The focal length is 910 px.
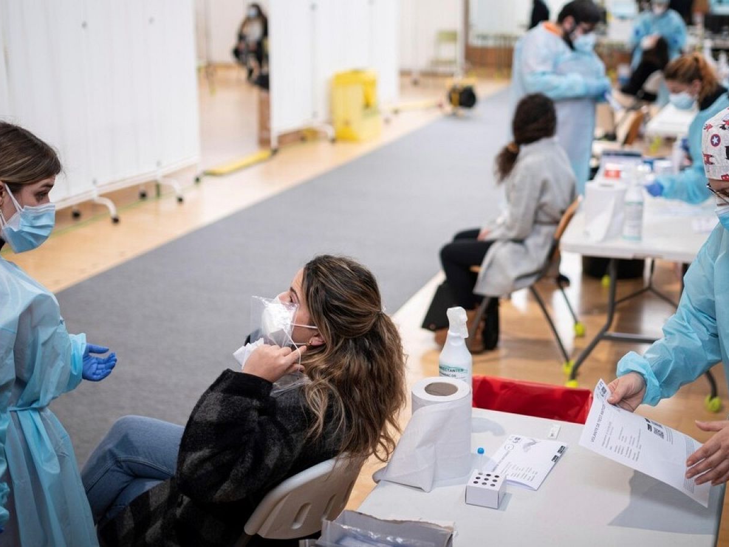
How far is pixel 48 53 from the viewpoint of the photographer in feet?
19.9

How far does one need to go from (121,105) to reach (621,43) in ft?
35.2

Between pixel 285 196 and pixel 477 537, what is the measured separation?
609 centimetres

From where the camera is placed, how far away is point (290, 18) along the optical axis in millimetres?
9256

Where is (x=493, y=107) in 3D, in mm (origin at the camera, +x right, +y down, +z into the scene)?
(1869, -2405, 13085)

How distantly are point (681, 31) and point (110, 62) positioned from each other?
613cm

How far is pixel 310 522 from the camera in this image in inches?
84.5

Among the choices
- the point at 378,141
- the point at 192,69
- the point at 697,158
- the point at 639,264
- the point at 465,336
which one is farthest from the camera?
the point at 378,141

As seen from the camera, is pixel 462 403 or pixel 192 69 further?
pixel 192 69

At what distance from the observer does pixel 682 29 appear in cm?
965

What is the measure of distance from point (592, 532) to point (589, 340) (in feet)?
9.80

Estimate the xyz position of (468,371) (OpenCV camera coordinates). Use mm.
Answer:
(267, 252, 2335)

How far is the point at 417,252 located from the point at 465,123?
18.9 ft

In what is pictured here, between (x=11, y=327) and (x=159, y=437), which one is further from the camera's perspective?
(x=159, y=437)

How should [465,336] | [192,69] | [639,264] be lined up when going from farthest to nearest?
[192,69] > [639,264] > [465,336]

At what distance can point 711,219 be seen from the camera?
13.9ft

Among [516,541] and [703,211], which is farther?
[703,211]

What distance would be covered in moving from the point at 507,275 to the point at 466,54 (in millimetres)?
13744

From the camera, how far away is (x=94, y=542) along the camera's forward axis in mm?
2340

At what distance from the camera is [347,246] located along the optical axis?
6.34 m

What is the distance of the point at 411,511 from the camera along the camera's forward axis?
6.51 ft

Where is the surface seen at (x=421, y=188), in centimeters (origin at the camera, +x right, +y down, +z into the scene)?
(52, -77, 818)

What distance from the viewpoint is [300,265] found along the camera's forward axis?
19.1 feet
